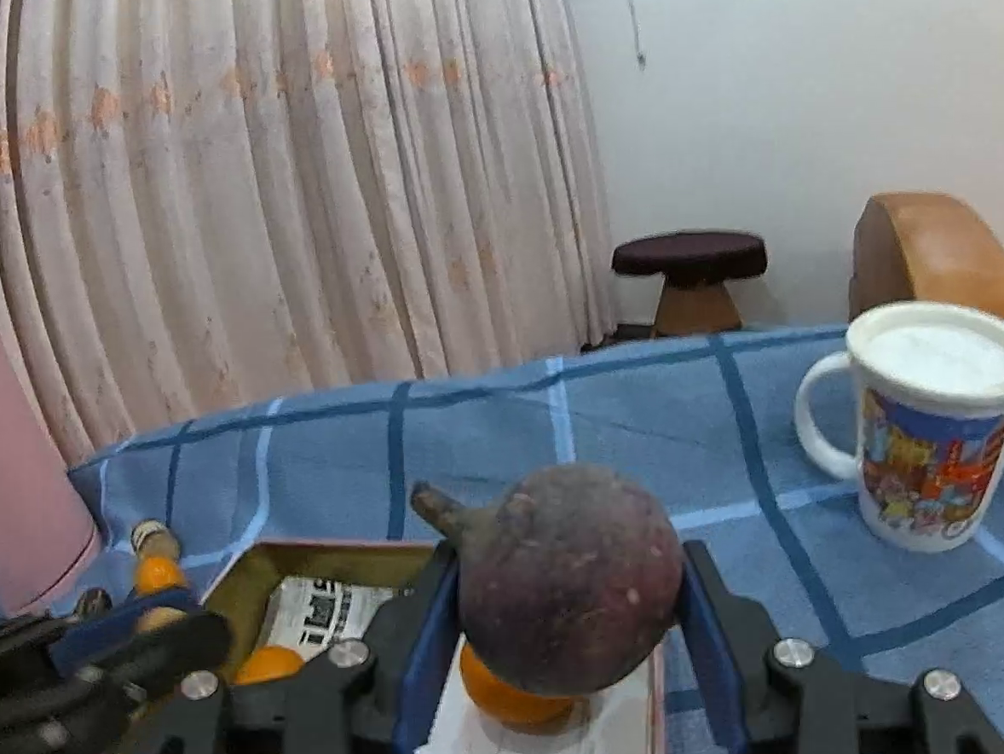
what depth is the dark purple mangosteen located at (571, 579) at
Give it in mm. 88 millimeters
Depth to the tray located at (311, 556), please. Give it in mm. 227 millimeters
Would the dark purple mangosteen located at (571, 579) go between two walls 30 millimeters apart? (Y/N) N
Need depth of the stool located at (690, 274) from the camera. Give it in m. 1.877 meters
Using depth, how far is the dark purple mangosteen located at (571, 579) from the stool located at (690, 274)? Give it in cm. 193.9 centimeters
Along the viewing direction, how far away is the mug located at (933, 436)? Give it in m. 0.174 meters
